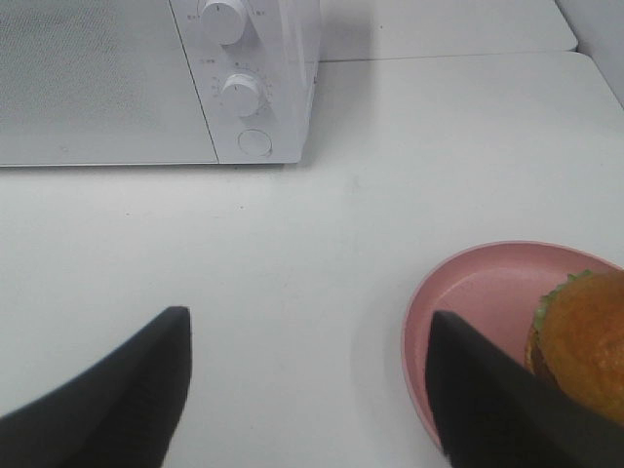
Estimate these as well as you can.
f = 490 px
pixel [162, 442] depth (cm)	10.1
pixel [337, 380] depth (cm)	36.9
pixel [47, 28] depth (cm)	42.4
pixel [165, 352] depth (cm)	9.7
pixel [53, 68] depth (cm)	45.2
pixel [161, 100] depth (cm)	47.2
distance from camera to pixel [107, 49] (cm)	43.6
pixel [161, 100] to pixel [337, 380] straight line (cm)	30.5
